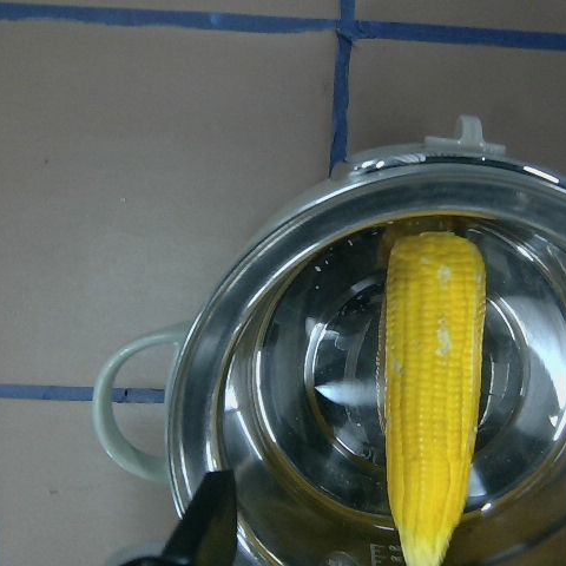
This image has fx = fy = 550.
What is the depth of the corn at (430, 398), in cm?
26.9
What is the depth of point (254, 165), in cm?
34.3
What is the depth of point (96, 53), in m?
0.328
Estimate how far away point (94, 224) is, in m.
0.349
